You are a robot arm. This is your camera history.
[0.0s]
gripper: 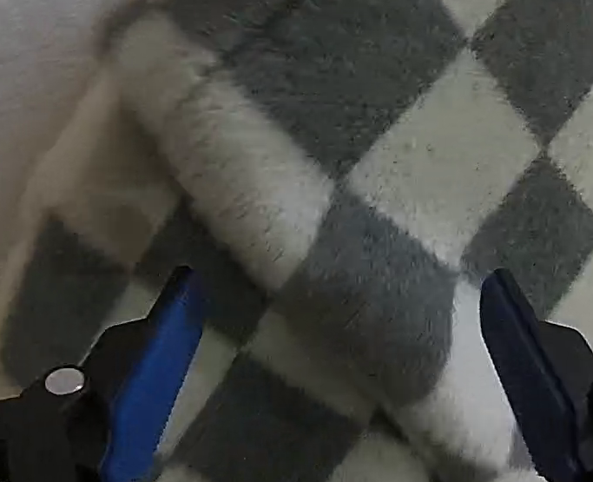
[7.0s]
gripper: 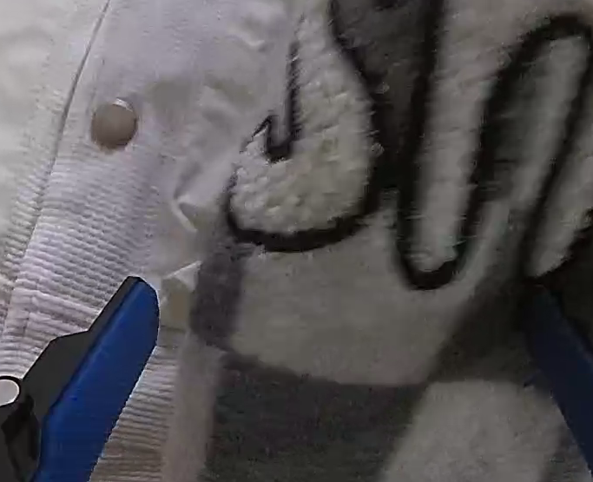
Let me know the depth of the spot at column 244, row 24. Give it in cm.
18.7
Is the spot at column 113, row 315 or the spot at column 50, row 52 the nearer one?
spot at column 113, row 315
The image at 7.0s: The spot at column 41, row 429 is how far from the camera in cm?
7.4
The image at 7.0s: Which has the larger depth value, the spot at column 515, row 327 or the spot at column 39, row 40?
spot at column 39, row 40
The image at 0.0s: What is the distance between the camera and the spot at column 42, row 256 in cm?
15.7
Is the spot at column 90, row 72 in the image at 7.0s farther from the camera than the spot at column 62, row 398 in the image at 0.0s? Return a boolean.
True
